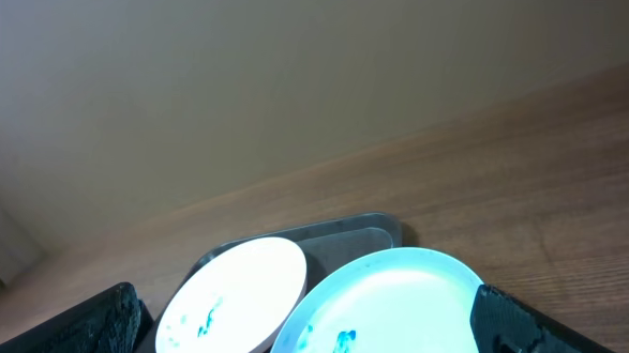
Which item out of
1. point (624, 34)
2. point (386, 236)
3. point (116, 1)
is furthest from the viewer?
point (116, 1)

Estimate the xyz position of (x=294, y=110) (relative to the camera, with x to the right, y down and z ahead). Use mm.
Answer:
(-36, -116, 609)

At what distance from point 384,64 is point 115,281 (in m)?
0.58

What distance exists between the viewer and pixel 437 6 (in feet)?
1.63

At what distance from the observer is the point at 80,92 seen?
0.66 m

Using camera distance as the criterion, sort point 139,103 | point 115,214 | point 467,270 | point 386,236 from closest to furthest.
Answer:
point 467,270, point 386,236, point 139,103, point 115,214

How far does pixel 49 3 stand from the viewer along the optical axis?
1.893ft

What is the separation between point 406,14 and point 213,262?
0.45 meters

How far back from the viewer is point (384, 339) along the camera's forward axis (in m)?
0.28

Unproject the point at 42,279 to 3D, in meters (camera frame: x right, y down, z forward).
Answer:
(-0.604, 0.230, 0.751)

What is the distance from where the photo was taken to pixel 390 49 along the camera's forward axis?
1.755 ft

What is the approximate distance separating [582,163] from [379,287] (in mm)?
255

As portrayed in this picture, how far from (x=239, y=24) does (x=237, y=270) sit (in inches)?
14.93

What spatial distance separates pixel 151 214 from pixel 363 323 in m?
0.64

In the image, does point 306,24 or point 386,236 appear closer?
point 386,236

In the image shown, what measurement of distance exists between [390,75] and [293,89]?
0.531ft

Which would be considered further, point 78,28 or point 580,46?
point 78,28

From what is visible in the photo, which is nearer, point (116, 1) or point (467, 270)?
point (467, 270)

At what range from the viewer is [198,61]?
1.932ft

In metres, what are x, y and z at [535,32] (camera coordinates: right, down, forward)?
(0.313, -0.205, 0.495)

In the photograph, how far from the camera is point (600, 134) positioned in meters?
0.39

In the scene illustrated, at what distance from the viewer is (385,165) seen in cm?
54.2

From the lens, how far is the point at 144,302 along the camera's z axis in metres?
0.49
